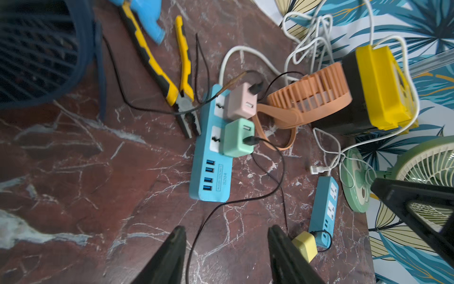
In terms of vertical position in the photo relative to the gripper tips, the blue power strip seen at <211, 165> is further up.
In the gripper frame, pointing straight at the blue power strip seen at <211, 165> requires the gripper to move down.
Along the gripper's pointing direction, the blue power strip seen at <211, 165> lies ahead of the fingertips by 4.6 inches.
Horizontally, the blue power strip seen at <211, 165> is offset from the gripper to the left.
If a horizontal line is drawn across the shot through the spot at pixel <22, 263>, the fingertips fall above it.
